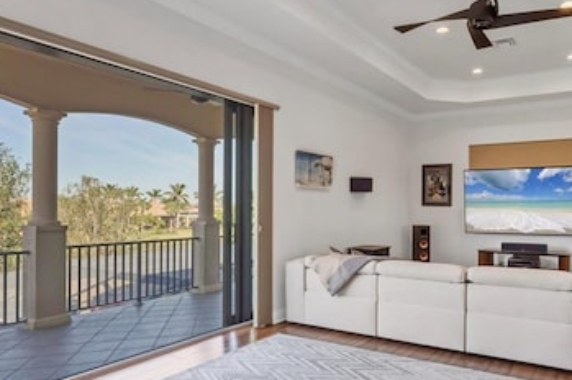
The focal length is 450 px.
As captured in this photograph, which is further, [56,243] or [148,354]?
[56,243]

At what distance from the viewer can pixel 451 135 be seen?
24.7 feet

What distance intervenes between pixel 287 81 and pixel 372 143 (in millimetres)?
2188

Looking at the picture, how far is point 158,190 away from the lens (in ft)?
21.1

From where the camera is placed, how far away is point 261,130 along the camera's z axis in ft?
15.7

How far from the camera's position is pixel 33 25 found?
299 centimetres

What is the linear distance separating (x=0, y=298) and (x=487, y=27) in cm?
522

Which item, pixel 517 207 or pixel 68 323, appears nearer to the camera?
pixel 68 323

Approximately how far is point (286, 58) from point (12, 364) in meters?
3.65

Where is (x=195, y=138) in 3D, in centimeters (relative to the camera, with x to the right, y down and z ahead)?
(-124, -74, 666)

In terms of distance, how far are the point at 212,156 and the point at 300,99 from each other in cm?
198

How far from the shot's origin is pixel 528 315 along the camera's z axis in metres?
3.23

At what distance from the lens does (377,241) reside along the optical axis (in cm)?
693

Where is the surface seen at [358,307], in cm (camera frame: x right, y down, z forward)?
(70, 110, 417)

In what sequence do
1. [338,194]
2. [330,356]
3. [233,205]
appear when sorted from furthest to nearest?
[338,194] > [233,205] > [330,356]

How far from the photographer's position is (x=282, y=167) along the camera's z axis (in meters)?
5.02

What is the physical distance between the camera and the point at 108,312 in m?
5.61

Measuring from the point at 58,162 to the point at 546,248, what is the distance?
648 cm

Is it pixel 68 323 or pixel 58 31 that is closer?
pixel 58 31

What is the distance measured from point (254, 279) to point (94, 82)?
2.90 metres

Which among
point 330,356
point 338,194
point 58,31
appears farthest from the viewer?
point 338,194

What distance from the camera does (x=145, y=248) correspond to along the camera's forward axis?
6.64m

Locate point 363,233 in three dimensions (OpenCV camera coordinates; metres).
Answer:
(1.16, 0.64, 6.49)
